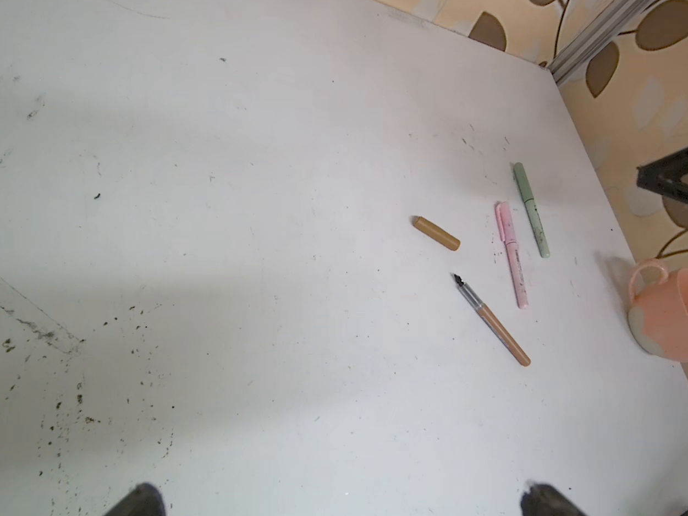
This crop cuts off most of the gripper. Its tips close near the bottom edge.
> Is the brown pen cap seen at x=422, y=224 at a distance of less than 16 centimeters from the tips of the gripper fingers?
Nope.
